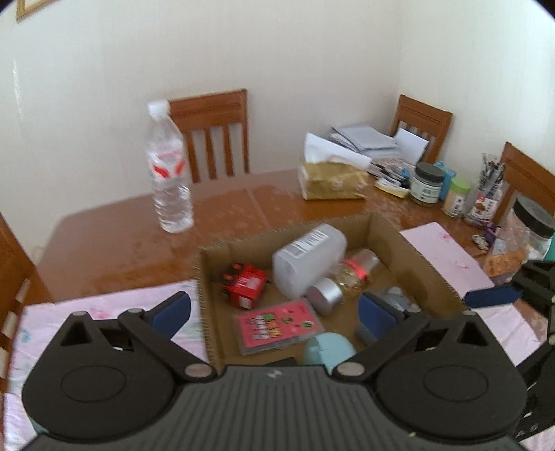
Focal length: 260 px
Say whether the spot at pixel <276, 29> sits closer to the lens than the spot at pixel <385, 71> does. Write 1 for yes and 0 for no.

1

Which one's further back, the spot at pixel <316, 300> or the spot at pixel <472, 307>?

spot at pixel <316, 300>

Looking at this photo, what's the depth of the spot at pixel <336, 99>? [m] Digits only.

1.204

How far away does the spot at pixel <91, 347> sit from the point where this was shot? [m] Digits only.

0.058

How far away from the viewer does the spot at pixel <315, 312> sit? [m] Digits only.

0.286

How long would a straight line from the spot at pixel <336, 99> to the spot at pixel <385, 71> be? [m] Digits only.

0.386

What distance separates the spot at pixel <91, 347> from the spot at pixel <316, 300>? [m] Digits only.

0.242

